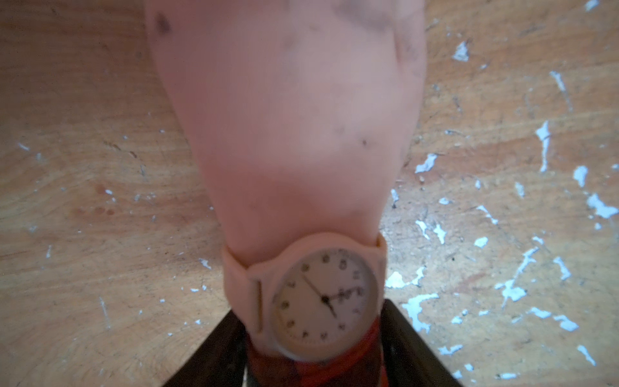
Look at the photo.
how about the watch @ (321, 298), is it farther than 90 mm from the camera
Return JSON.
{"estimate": false}
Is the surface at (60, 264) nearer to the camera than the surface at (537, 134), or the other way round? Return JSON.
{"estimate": "surface at (537, 134)"}
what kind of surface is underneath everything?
worn wood with pale scuffs
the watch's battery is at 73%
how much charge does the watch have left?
73%
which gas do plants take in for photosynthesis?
carbon dioxide
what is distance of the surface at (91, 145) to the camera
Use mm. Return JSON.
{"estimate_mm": 102}
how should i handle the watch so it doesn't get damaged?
hold it gently by the strap or the sides of the case and don't press on the face.
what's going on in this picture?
a pale pink watch with a round white face sits around a smooth pink object, just by the dark gripper fingers, above a scuffed wooden surface.
